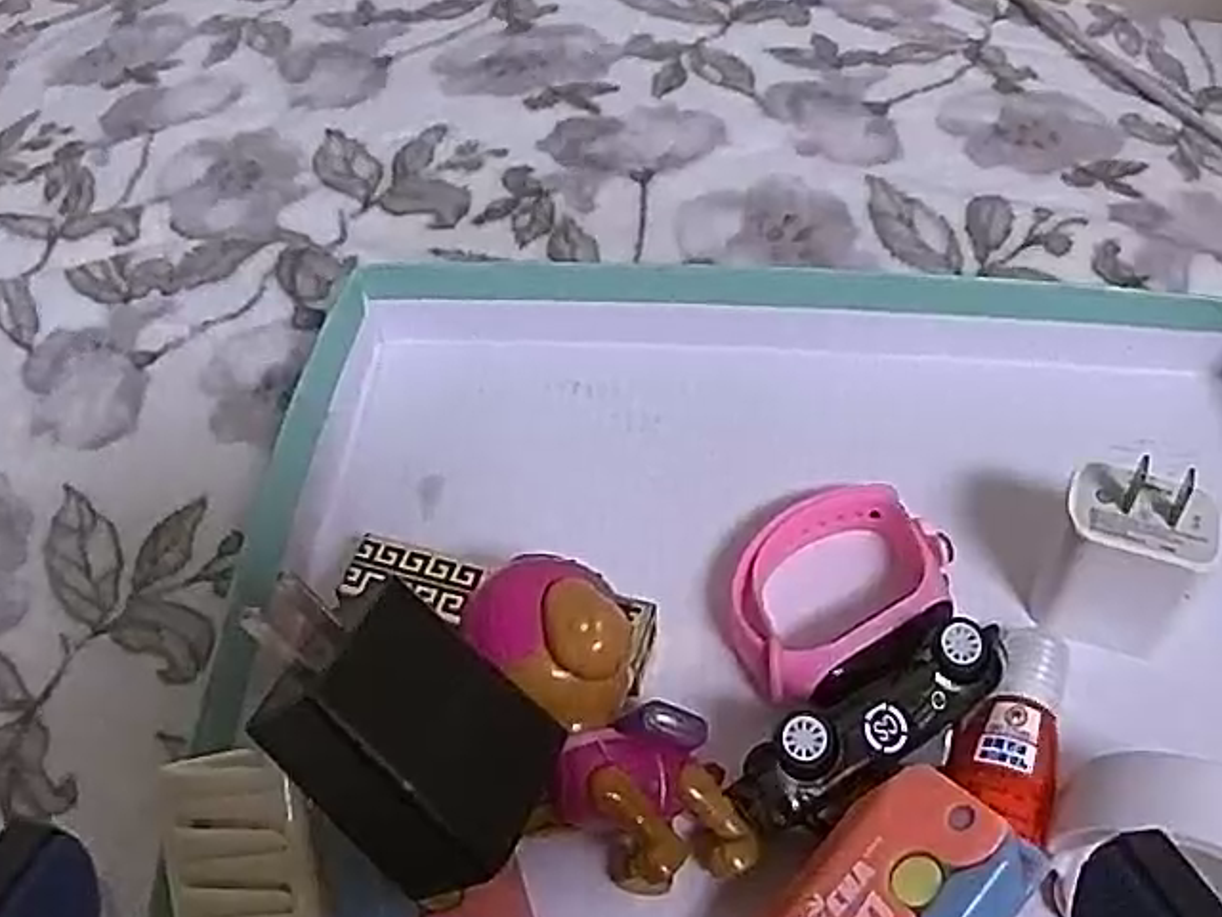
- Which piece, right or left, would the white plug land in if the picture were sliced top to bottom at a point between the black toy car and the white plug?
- right
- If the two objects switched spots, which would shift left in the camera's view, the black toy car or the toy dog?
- the black toy car
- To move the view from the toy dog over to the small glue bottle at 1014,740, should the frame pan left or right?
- right
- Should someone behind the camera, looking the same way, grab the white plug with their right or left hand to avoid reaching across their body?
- right
